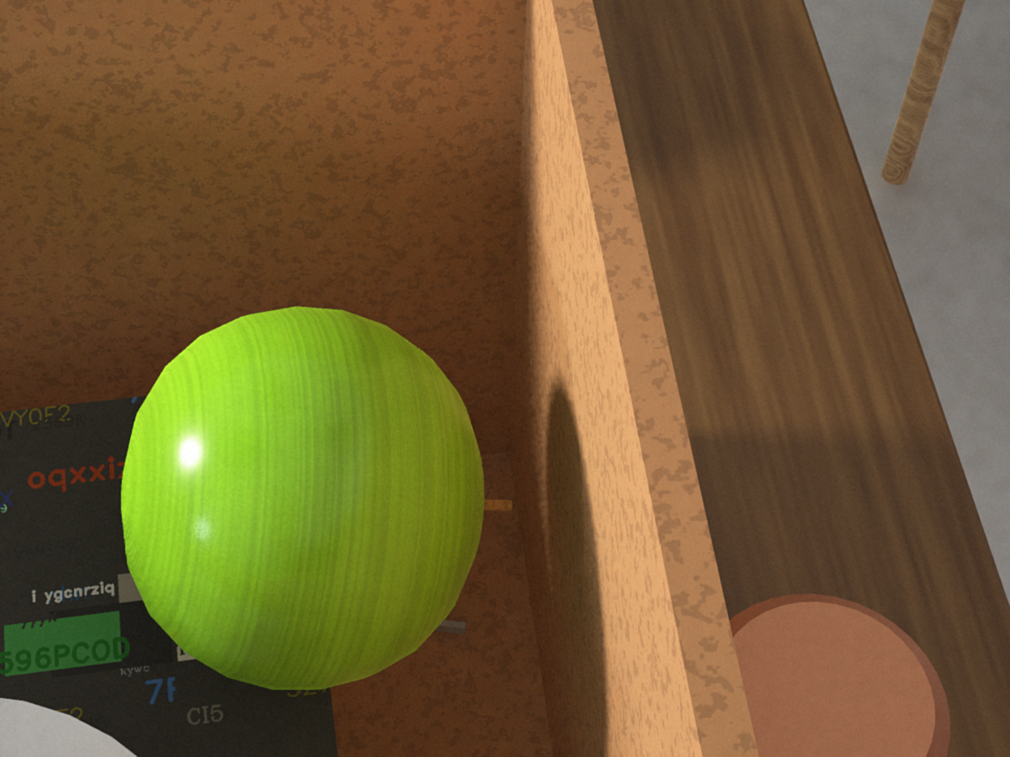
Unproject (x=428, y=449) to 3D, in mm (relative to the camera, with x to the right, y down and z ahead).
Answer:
(-15, 14, 336)

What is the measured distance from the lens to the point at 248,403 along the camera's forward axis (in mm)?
328

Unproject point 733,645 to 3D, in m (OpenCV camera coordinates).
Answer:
(0.034, 0.040, 0.250)

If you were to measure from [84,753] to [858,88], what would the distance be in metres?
1.535

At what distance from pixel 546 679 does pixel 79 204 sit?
0.183m

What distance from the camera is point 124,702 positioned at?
1.253ft

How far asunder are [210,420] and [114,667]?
8.8 cm

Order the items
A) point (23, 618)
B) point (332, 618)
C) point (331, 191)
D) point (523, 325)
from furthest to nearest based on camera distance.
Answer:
point (523, 325) > point (331, 191) > point (23, 618) > point (332, 618)

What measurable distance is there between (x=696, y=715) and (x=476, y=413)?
0.269 meters

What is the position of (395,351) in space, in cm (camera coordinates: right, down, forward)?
(-2.3, -0.6, 34.7)

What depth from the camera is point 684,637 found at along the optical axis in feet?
0.821

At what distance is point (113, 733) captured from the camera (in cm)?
37.8

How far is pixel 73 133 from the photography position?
0.390 meters

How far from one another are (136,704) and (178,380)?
87 mm

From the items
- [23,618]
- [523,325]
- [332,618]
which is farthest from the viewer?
[523,325]

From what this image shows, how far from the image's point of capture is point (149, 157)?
1.310 feet

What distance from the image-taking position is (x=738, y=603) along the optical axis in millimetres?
500

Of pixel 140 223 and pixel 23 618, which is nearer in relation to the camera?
pixel 23 618

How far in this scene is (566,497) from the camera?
38.0 centimetres

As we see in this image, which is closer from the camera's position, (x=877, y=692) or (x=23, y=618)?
(x=877, y=692)

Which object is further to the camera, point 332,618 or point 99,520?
point 99,520

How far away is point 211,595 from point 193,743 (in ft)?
0.217

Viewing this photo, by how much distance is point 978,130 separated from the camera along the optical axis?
1.704 metres
